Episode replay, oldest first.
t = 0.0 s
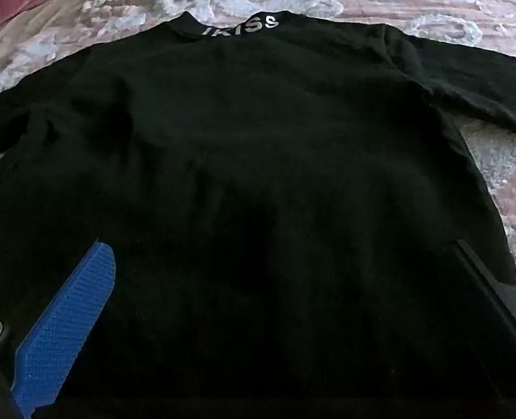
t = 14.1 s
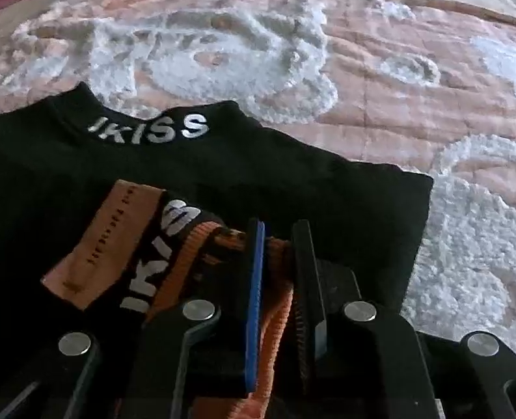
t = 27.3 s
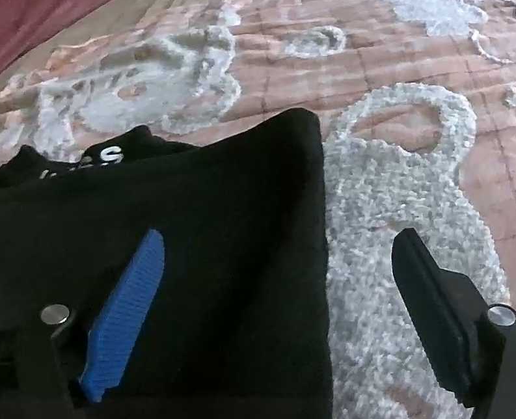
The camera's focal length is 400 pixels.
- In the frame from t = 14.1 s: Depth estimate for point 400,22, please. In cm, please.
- Somewhere near 41.6 centimetres.
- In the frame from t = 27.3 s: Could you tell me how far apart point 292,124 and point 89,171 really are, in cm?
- Approximately 16.1 centimetres.
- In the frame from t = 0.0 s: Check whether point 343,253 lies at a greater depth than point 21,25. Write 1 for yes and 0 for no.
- 0
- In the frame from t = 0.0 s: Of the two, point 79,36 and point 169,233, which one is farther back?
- Point 79,36 is more distant.
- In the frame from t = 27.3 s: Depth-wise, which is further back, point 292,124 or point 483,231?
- point 292,124
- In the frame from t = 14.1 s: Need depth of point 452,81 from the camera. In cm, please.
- The depth is 32.3 centimetres.
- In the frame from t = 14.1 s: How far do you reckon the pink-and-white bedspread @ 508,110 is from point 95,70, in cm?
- Close to 39.7 centimetres.
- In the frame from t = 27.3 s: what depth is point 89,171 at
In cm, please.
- Looks like 28.6 centimetres.
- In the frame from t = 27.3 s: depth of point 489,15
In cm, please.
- Depth: 29.9 centimetres.
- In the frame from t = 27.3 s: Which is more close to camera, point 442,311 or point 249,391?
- Point 442,311 is the nearer one.
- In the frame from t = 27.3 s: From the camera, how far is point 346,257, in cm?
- It's about 19.7 centimetres away.
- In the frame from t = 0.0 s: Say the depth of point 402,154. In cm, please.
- Maybe 27.6 centimetres.
